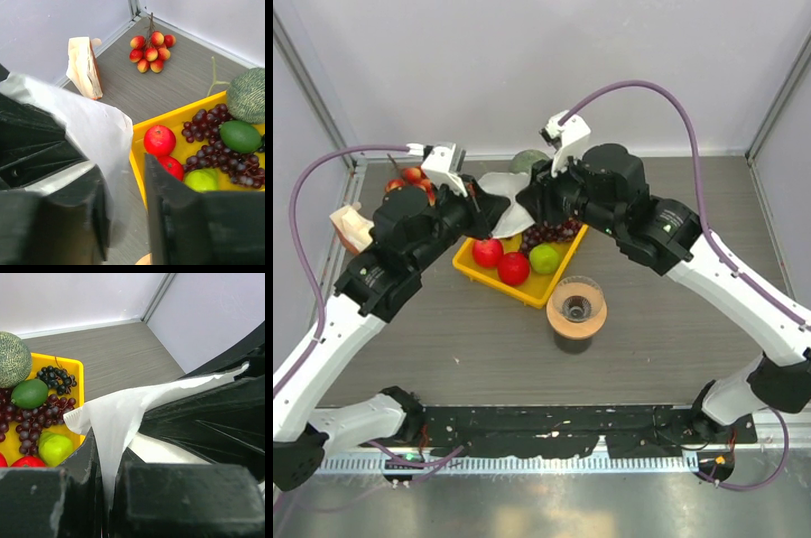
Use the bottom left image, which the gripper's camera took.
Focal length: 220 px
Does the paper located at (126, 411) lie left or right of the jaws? Right.
